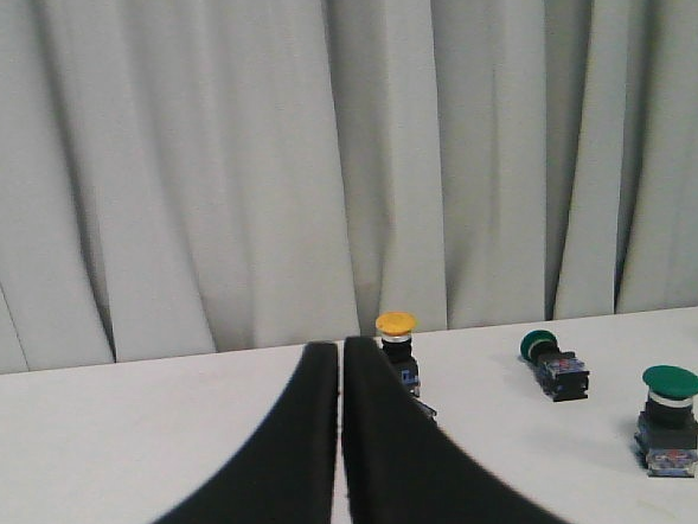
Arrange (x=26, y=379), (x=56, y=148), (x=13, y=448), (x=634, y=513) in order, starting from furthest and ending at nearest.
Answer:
(x=26, y=379)
(x=56, y=148)
(x=13, y=448)
(x=634, y=513)

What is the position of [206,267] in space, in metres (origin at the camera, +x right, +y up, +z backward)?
(-0.162, -0.006, -0.663)

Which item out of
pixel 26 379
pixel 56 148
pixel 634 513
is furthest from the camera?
pixel 26 379

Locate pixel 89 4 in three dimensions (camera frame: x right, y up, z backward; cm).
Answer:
(-23.7, 23.6, -52.6)

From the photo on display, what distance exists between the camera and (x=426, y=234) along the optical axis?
2.131 ft

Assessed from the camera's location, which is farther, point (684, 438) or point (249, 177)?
point (249, 177)

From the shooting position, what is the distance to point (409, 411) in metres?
0.089

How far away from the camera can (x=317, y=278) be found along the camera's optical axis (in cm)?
66.1

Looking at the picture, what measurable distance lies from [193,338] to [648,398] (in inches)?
18.32

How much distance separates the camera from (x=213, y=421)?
1.808 ft

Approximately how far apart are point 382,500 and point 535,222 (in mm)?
629

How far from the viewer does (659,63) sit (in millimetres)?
606

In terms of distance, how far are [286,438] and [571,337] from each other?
0.633 meters

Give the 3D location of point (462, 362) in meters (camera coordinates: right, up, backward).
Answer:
(0.121, -0.106, -0.624)

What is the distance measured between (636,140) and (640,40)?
0.106 m

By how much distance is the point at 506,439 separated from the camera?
0.494 meters

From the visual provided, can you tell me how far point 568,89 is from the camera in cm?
61.2

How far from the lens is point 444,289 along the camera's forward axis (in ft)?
2.251

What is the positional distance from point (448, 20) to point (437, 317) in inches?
13.07

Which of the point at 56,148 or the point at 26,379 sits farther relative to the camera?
the point at 26,379

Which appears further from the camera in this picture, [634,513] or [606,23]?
[606,23]

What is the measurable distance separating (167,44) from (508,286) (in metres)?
0.455

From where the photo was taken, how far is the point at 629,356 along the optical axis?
61.0 centimetres
